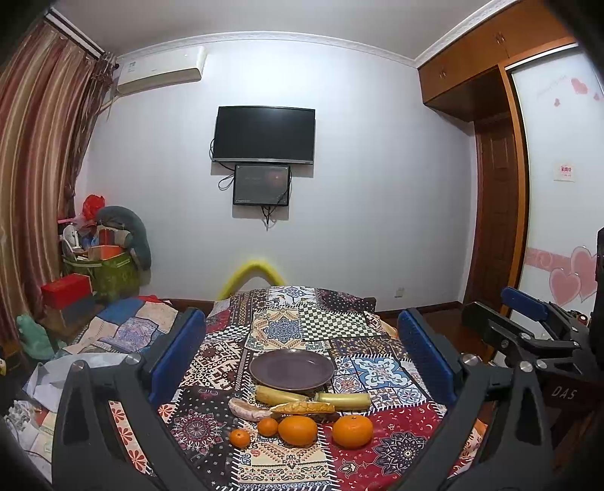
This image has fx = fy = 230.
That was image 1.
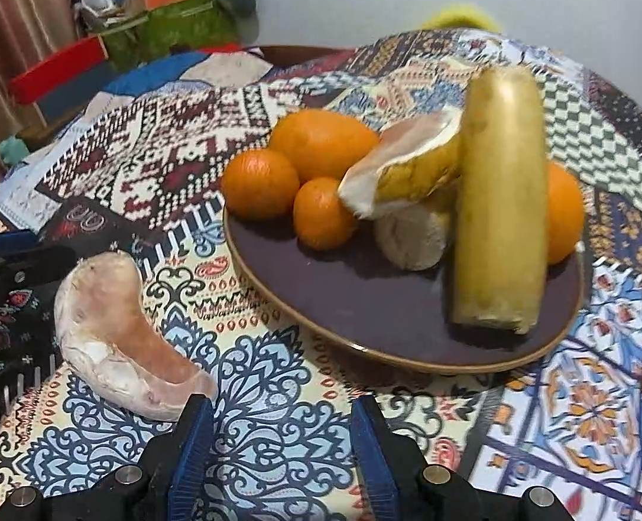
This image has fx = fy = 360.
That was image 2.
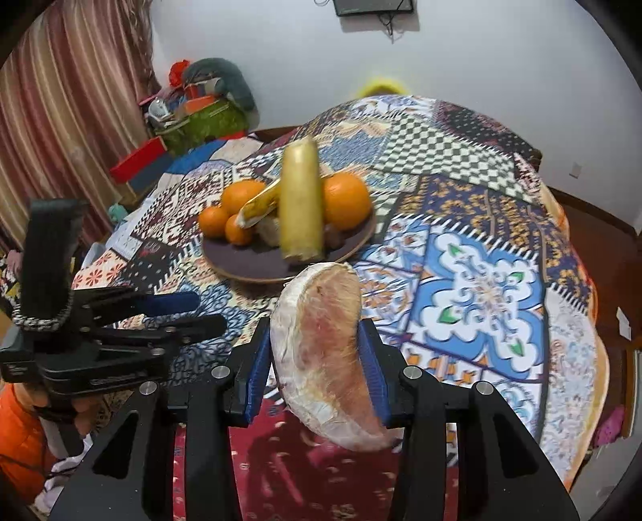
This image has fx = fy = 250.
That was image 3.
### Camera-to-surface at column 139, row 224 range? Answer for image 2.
Around 0.6 feet

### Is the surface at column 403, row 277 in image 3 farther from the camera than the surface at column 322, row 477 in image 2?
Yep

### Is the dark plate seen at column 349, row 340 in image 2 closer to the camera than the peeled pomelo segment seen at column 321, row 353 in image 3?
Nope

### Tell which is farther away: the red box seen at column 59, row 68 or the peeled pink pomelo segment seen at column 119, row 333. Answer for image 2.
The red box

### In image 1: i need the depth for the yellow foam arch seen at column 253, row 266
Around 5.5 feet

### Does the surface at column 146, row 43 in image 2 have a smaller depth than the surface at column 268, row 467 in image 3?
Nope

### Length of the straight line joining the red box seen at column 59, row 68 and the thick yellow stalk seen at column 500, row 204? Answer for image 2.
Around 3.6 feet

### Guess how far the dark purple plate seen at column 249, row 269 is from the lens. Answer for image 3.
Around 0.7 feet

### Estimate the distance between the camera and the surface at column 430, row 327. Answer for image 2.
Around 0.5 feet

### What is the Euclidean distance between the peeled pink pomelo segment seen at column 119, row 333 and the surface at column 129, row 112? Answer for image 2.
Around 0.9 feet

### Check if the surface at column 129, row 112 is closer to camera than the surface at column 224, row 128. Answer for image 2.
Nope

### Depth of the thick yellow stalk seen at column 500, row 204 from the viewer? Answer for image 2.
Around 0.4 feet

